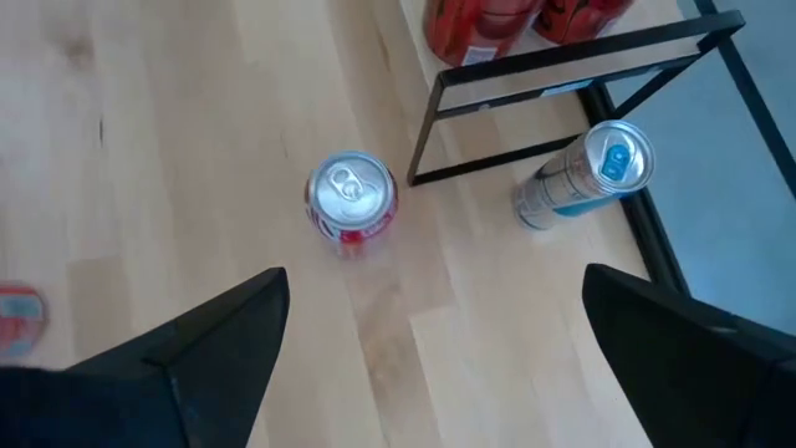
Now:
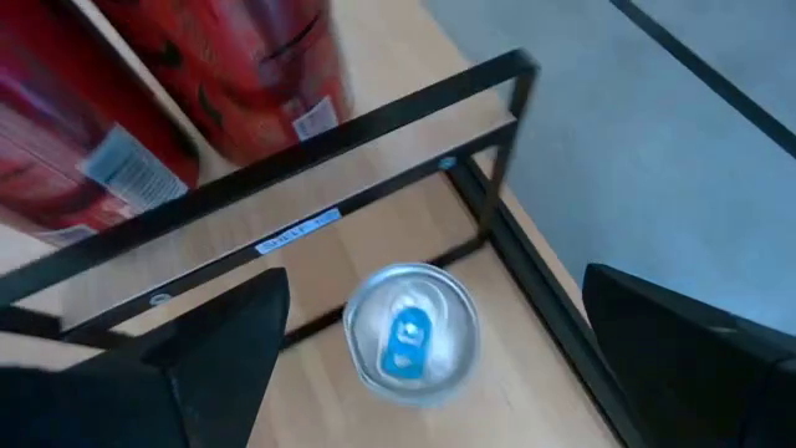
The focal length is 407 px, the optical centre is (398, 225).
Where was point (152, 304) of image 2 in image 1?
[478, 109]
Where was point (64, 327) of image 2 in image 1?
[439, 107]
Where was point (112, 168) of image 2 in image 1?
[525, 21]
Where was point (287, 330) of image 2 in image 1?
[450, 164]
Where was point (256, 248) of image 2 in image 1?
[544, 91]
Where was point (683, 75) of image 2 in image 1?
[711, 55]
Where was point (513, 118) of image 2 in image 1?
[699, 52]
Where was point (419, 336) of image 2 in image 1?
[623, 160]
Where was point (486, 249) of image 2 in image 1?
hidden
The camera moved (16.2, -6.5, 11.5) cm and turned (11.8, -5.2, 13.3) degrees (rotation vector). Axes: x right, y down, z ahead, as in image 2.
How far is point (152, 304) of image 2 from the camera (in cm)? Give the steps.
Same point in image 1: (478, 109)
Lens distortion: small
Without the rotation = (478, 109) rotated by (-11.8, 5.2, -13.3) degrees = (494, 175)
Disparity in x = 494 - 152 = 342 px
Pixels from centre = 494 - 398 = 96 px
Depth = (focal length * move right - pixels from centre * move ahead) / disparity = (407 * 16.2 - 96 * 11.5) / 342 = (6593.4 - 1104) / 342 = 5489.4 / 342 = 16.1 cm
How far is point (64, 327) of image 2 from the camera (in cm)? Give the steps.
Same point in image 1: (439, 107)
Lens distortion: small
Without the rotation = (439, 107) rotated by (-11.8, 5.2, -13.3) degrees = (456, 182)
Disparity in x = 456 - 64 = 392 px
Pixels from centre = 456 - 398 = 58 px
Depth = (focal length * move right - pixels from centre * move ahead) / disparity = (407 * 16.2 - 58 * 11.5) / 392 = (6593.4 - 667) / 392 = 5926.4 / 392 = 15.1 cm
